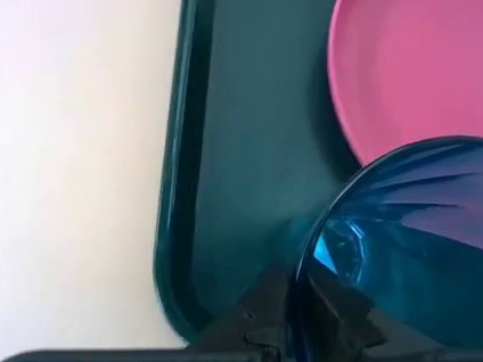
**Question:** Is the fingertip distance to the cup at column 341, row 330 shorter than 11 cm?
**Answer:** Yes.

